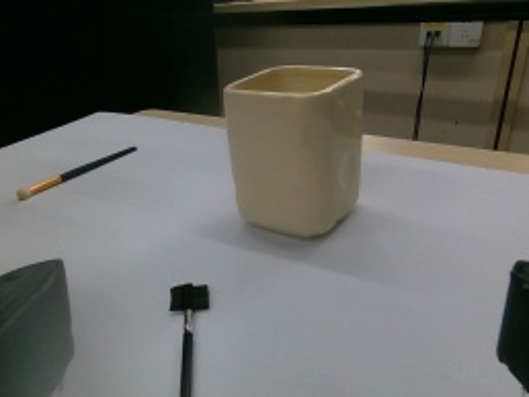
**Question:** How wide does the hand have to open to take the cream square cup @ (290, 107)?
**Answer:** 9.6 centimetres

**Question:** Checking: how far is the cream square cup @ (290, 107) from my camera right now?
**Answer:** 28.4 centimetres

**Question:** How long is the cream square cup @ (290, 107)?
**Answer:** 13.6 centimetres

